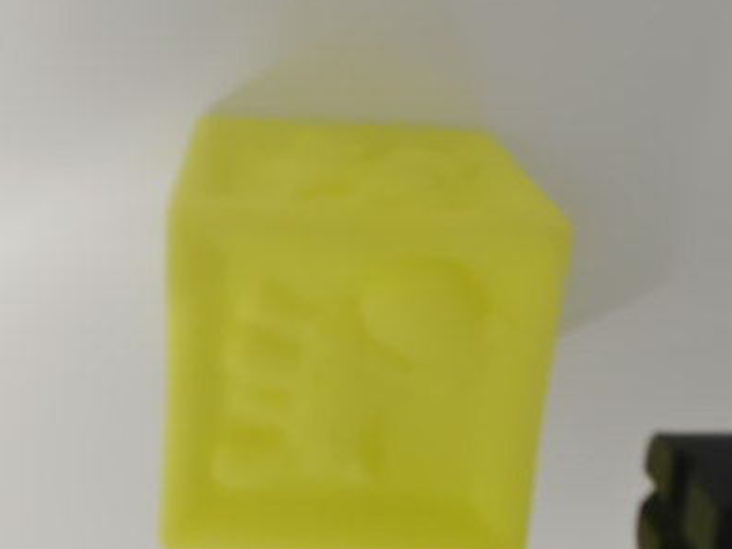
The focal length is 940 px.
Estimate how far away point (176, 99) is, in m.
0.172
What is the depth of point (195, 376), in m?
0.128
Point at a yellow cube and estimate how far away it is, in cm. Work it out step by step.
Position in the image: (366, 273)
Endpoints: (169, 333), (549, 348)
Size in the image = √((549 − 169)² + (348 − 333)²) = 380 px
Physical size ≈ 5.1 cm
Depth = focal length × physical size / size in the image = 940 × 5.1 / 380 = 12.6 cm
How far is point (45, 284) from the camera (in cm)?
18.2
